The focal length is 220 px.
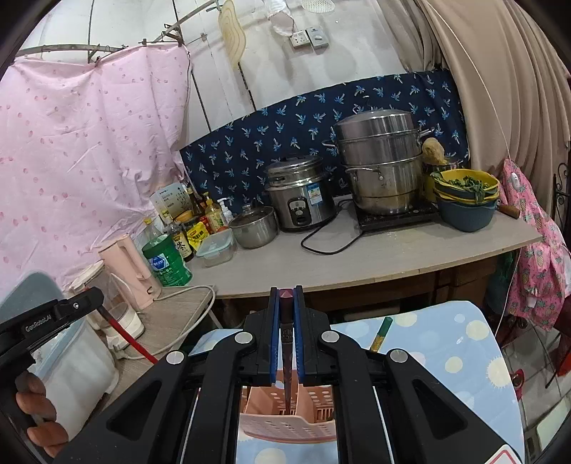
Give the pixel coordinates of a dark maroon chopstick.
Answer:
(286, 339)

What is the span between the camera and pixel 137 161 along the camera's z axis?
80.2cm

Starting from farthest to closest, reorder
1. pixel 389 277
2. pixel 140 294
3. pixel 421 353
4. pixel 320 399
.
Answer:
pixel 140 294, pixel 389 277, pixel 421 353, pixel 320 399

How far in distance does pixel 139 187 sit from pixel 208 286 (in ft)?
2.088

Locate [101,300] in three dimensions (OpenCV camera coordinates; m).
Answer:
(-0.178, 0.058, 0.151)

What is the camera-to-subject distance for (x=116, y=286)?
0.507 m

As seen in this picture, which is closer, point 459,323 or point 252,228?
point 459,323

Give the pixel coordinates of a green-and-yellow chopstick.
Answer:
(380,334)

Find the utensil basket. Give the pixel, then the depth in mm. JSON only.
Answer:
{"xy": [286, 425], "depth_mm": 192}

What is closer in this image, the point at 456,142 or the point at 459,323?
the point at 459,323

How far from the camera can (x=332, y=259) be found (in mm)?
624

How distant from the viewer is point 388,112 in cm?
51.7

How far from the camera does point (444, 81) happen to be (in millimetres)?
608

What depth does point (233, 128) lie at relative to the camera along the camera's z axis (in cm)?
95.7

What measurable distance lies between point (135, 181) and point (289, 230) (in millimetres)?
742

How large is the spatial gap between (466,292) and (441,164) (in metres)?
0.477

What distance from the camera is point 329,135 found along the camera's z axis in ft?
2.936

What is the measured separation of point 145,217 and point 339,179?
0.926 metres

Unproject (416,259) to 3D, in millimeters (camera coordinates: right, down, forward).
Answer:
(334, 50, 501)

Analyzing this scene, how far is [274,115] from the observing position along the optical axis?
35.25 inches
